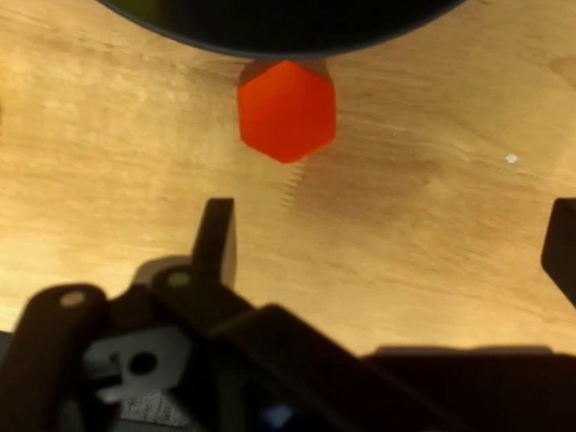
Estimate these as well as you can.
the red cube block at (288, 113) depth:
8.3 inches
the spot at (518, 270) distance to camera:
10.7 inches
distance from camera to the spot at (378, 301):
10.9 inches
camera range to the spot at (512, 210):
10.2 inches
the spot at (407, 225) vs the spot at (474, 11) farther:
The spot at (407, 225)
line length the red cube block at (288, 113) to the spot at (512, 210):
4.7 inches
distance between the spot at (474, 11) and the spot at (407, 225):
3.8 inches
